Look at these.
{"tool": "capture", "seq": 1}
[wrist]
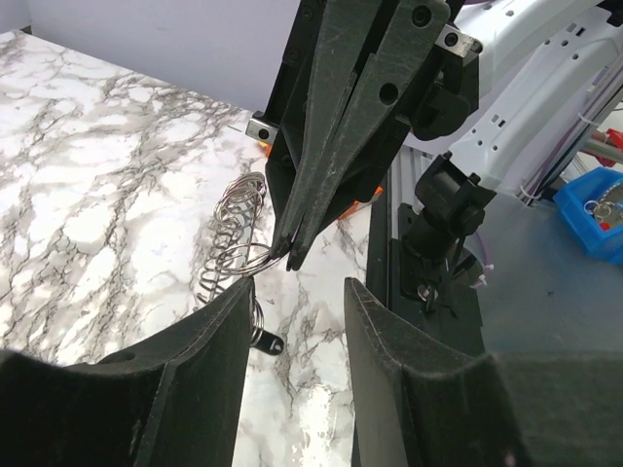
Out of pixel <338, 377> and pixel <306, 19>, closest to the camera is pixel <306, 19>.
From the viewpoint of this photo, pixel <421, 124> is twenty-nine centimetres away.
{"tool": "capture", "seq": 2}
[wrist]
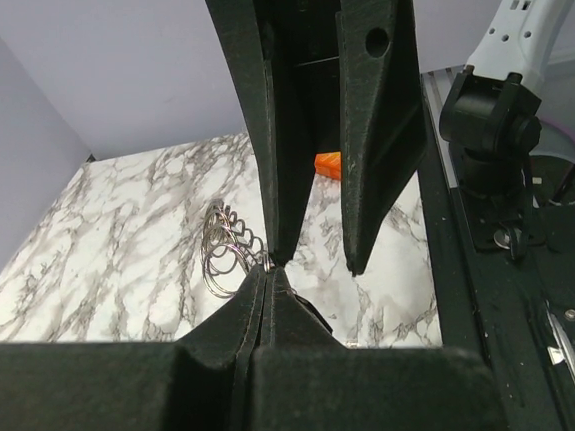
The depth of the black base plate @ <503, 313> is thirty-eight centimetres.
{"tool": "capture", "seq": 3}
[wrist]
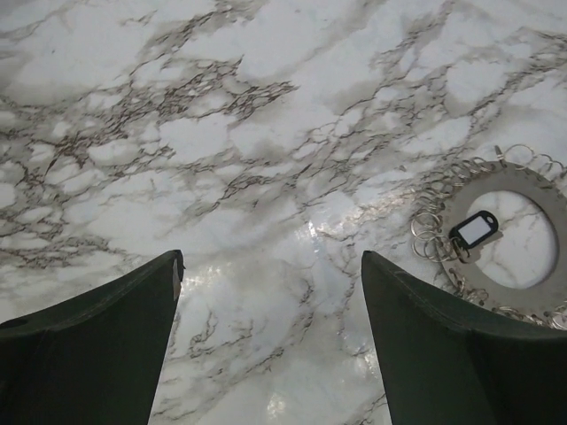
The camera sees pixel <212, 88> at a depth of thirty centimetres.
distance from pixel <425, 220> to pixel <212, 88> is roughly twenty-two centimetres
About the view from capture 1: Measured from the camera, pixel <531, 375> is three centimetres away.
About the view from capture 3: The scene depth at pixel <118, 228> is twenty-seven centimetres.
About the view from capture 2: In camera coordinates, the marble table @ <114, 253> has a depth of sixty-two centimetres.
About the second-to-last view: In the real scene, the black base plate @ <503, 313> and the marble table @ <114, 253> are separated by fifty-four centimetres, point to point.
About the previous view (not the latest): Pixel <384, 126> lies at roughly fourteen centimetres from the camera.
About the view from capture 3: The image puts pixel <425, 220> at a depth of thirty centimetres.
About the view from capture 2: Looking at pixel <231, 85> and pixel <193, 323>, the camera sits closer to pixel <193, 323>.
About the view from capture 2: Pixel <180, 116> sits eighty-two centimetres from the camera.
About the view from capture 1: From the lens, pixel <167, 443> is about six centimetres away.
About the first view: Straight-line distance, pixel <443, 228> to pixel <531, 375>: forty-nine centimetres.
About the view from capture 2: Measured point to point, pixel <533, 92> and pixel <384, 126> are thirty-two centimetres apart.
